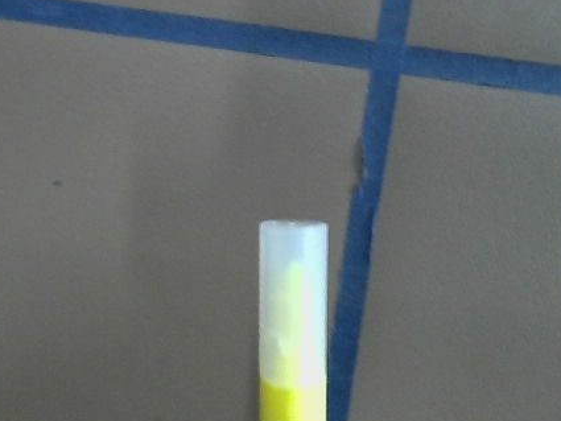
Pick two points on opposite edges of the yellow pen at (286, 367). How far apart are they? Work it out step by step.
Real size ≈ 1.4 cm
Edges: (259, 367), (325, 367)
Size in the image = 325 - 259 = 66 px
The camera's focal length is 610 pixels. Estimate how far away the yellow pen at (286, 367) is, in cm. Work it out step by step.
Distance from the camera = focal length * real size / size in the image = 610 * 1.4 / 66 = 12.9 cm
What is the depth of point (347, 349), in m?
0.215
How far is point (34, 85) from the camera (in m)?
0.220
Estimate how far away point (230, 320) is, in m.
0.217
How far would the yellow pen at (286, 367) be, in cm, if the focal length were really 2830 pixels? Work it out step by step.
Distance from the camera = focal length * real size / size in the image = 2830 * 1.4 / 66 = 60.0 cm
